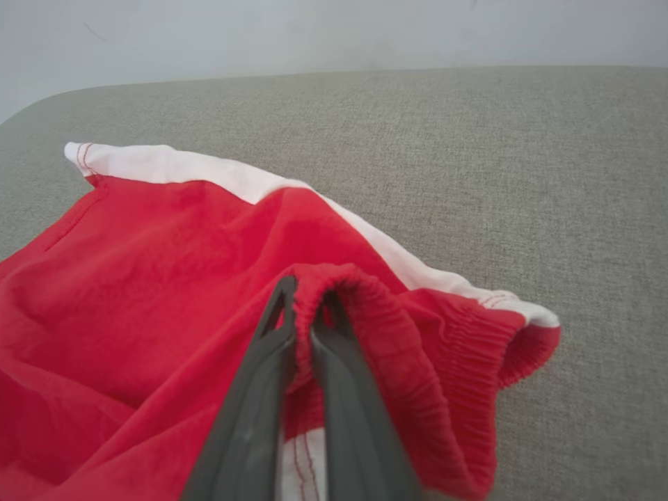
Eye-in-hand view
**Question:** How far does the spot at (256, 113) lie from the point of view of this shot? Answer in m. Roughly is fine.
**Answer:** approximately 0.26 m

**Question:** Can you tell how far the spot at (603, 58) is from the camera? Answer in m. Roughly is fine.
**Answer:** approximately 0.35 m

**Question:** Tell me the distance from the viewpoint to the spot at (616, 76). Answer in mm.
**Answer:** approximately 237 mm

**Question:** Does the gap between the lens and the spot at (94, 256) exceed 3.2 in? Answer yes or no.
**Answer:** yes

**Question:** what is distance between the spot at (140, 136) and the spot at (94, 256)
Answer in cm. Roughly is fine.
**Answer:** approximately 14 cm

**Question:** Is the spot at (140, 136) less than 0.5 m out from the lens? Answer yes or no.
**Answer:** yes

